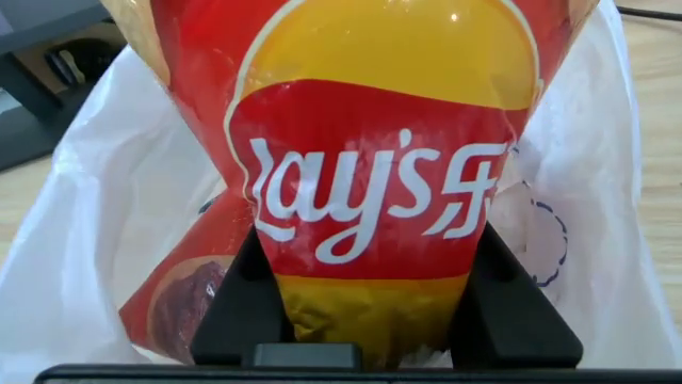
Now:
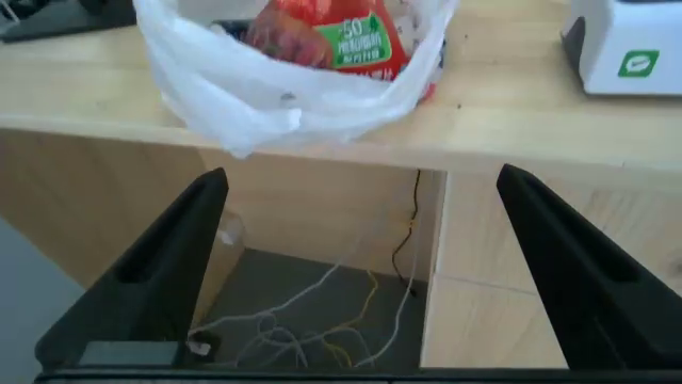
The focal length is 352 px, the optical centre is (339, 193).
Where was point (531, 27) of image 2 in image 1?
[662, 77]
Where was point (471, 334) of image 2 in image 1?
out of view
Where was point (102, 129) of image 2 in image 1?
out of view
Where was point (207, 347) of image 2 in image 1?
out of view
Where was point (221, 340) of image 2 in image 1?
out of view
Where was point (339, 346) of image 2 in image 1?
out of view
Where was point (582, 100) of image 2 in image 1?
out of view
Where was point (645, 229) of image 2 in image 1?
out of view
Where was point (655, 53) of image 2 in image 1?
out of view
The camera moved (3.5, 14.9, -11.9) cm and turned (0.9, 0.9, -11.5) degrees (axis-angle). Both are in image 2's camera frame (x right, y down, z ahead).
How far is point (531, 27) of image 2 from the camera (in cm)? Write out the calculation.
Same point in image 1: (662, 77)
Lens distortion: small
Corrected for the turn = (662, 77) rotated by (-0.9, -0.9, 11.5) degrees = (667, 150)
Disparity in x = 667 - 531 = 136 px
Pixels from centre = 667 - 339 = 328 px
Depth = (focal length × move right - pixels from centre × move ahead) / disparity = (352 × 3.5 - 328 × (-11.9)) / 136 = (1232 - (-3903.2)) / 136 = 5135.2 / 136 = 37.8 cm
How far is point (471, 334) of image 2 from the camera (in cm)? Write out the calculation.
Same point in image 1: out of view, so can't triangulate
Estimated depth ≈ 39.2 cm
